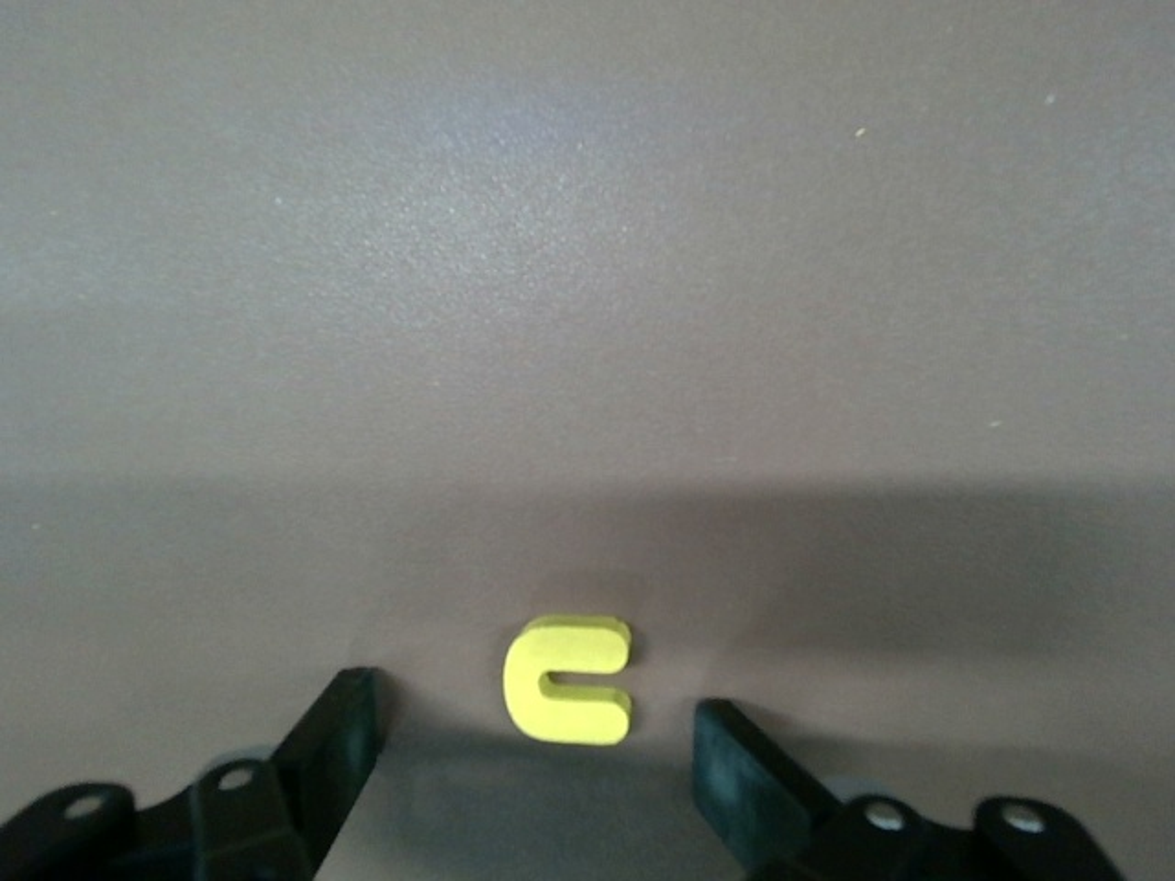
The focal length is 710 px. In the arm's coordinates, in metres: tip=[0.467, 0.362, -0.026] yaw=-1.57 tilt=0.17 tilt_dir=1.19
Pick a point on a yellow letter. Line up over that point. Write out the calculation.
Yellow letter: at (557, 643)
Spot straight below the gripper: (545, 701)
Gap right in the image ~ 0.009 m
Gap up in the image ~ 0.022 m
Image right, in the arm's axes = (cos(yaw), sin(yaw)) = (cos(-1.57), sin(-1.57)) = (0.001, -1.000)
Image up, in the arm's axes = (-sin(yaw), cos(yaw)) = (1.000, 0.001)
Move = gap right * image right + gap up * image up = 0.009 * (0.001, -1.000) + 0.022 * (1.000, 0.001) = (0.022, -0.009) m
Goal = tip + move = (0.467, 0.362) + (0.022, -0.009) = (0.489, 0.353) m
Distance to move = sqrt(0.022**2 + (-0.009)**2) = 0.024 m
Lined up already (within 0.02 m)? 0.024 >= 0.02, so no
